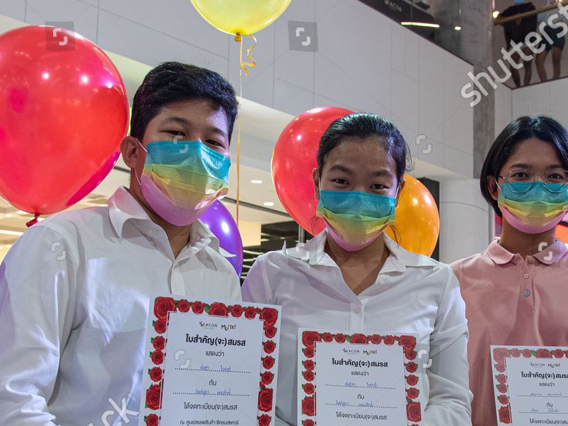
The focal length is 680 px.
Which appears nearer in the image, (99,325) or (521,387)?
(99,325)

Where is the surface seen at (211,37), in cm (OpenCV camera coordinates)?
(-55, -133, 529)

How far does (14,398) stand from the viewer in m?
1.05

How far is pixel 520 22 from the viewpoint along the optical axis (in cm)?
857

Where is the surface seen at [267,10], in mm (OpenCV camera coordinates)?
(-63, -776, 2666)

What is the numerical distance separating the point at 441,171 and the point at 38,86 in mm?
6312

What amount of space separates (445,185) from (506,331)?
6.69 m

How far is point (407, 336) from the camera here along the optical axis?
1277 mm

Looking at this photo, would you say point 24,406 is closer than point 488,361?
Yes

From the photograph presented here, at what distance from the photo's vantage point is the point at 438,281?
143 centimetres

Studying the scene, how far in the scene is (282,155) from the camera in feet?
9.24

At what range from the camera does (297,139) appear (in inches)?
109

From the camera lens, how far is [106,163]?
187 centimetres

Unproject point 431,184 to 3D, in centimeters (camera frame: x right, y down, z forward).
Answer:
(175, -34, 805)

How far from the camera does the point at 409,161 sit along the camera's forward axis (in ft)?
5.07

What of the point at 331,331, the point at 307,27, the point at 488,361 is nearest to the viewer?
the point at 331,331

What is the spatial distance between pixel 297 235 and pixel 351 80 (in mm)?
2732

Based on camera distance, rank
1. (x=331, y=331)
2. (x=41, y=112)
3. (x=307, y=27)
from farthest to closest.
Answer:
(x=307, y=27), (x=41, y=112), (x=331, y=331)

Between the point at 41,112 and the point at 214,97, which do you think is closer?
the point at 214,97

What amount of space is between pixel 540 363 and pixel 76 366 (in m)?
0.94

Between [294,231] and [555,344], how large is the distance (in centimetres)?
719

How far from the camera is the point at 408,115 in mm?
7091

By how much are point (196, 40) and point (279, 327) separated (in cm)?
417
